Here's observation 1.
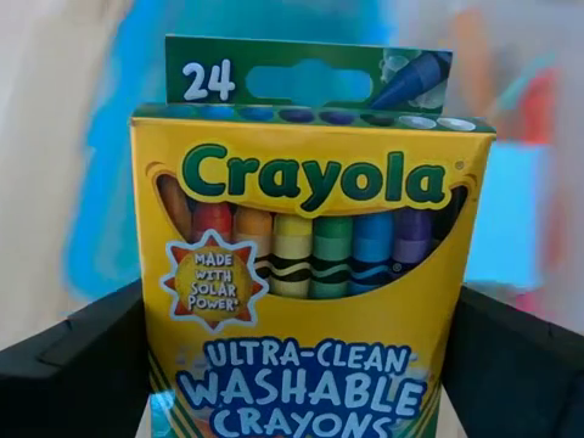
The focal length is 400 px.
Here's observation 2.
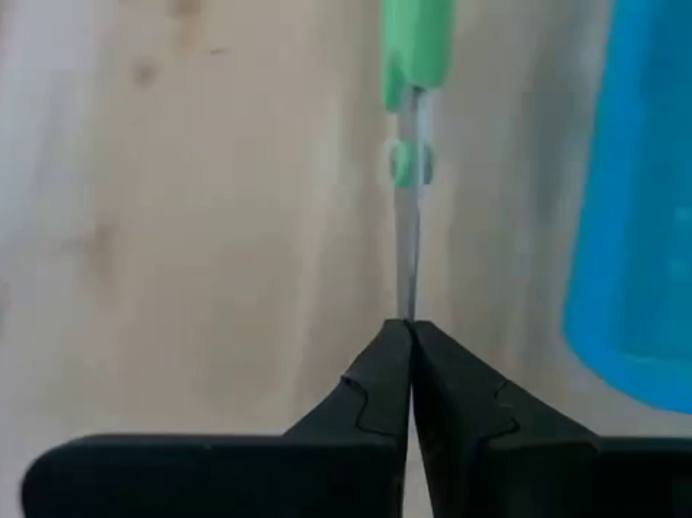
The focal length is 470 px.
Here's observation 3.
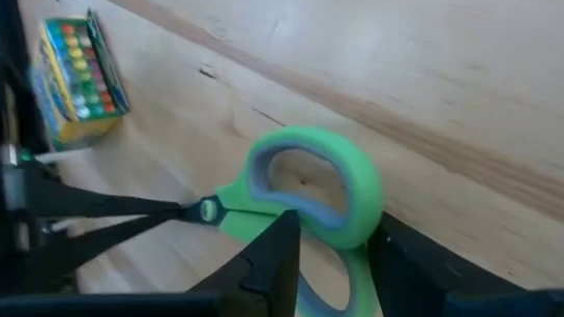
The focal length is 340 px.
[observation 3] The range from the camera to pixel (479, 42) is 0.084 meters.
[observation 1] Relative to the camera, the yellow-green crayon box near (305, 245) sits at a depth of 0.075 meters.
